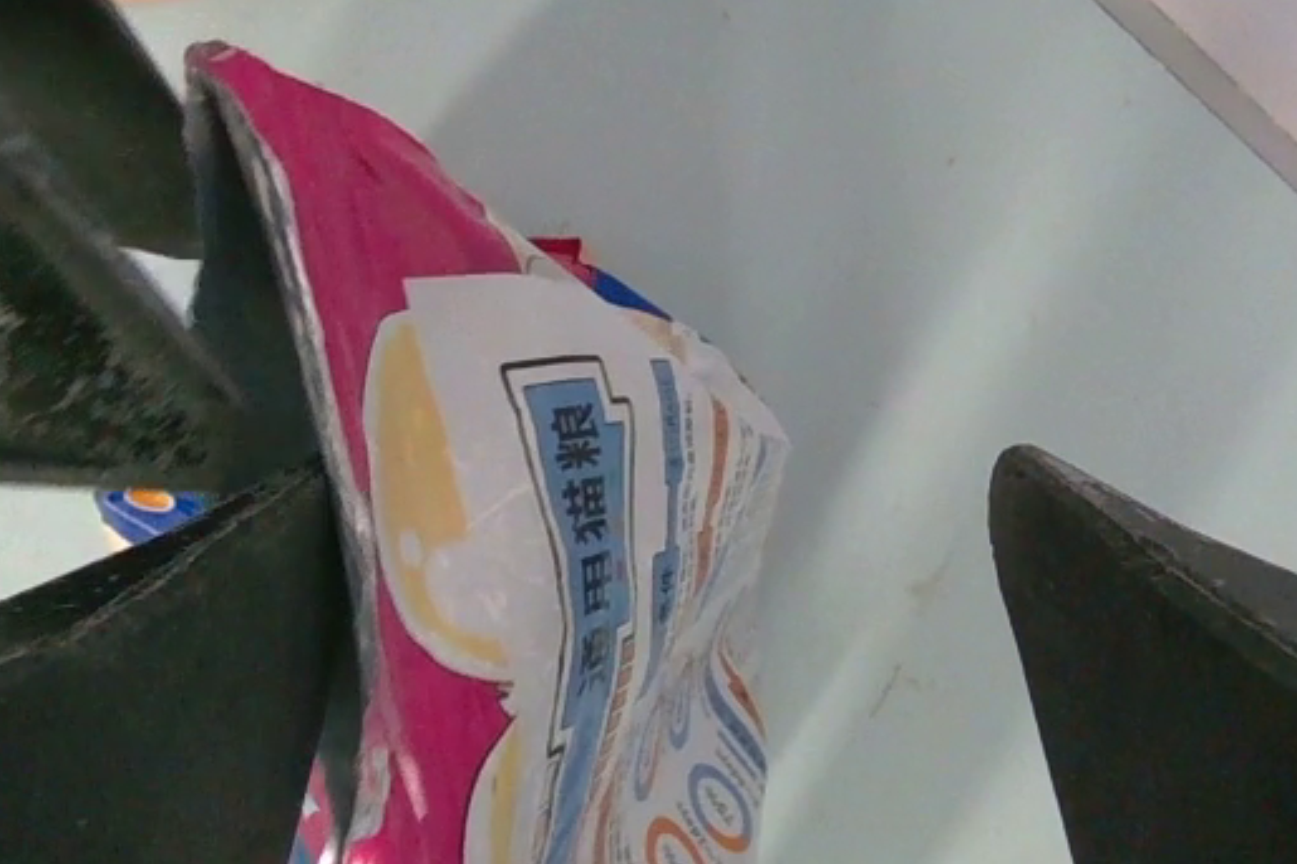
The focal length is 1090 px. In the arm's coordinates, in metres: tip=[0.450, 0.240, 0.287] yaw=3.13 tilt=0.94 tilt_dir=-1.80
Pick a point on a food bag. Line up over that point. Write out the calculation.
Food bag: pixel (552, 442)
Going straight down, the gripper lands at: (602, 439)
Error right in the picture ≈ -0.010 m
Error up in the picture ≈ 0.001 m
Picture right, in the arm's axes = (cos(yaw), sin(yaw)) = (cos(3.13), sin(3.13)) = (-1.000, 0.012)
Picture up, in the arm's axes = (-sin(yaw), cos(yaw)) = (-0.012, -1.000)
Move = error right × picture right + error up × picture up = -0.010 × (-1.000, 0.012) + 0.001 × (-0.012, -1.000) = (0.010, -0.001) m
New position = tip + move = (0.450, 0.240) + (0.010, -0.001) = (0.460, 0.239) m
Length of the move = √(0.010² + (-0.001)²) = 0.010 m
Lined up before moving (within 0.02 m)? 0.010 < 0.02, so yes
